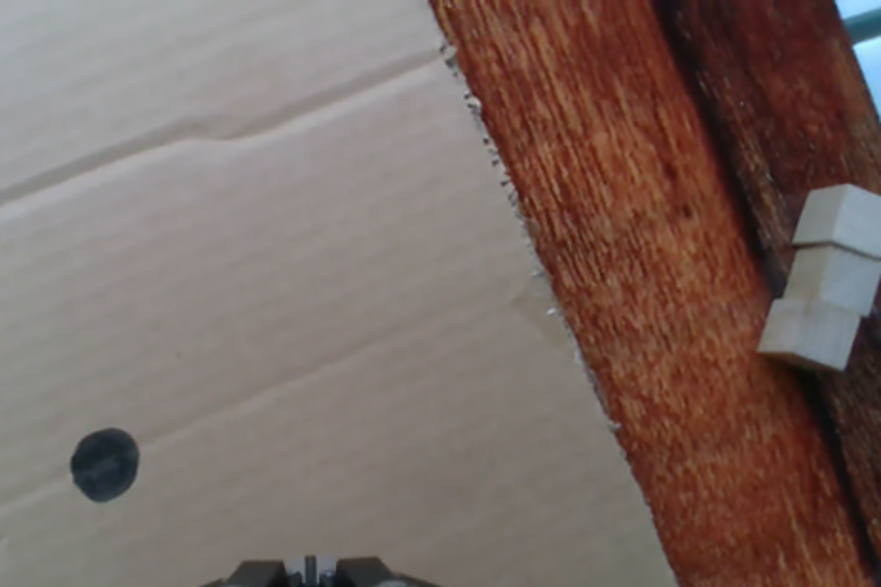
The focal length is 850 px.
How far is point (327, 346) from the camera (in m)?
0.278
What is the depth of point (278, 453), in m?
0.276
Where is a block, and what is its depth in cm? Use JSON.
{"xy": [849, 215], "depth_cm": 28.1}
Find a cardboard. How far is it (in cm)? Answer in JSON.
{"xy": [128, 215], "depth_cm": 27.3}
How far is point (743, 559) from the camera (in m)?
0.298
